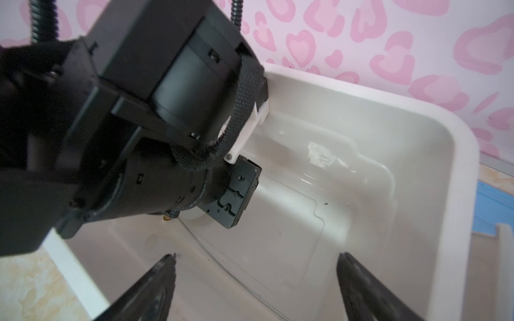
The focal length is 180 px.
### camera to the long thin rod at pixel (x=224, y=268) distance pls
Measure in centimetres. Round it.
Somewhere near 27 cm.

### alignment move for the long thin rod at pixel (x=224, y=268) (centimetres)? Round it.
4 cm to the left and 17 cm down, roughly.

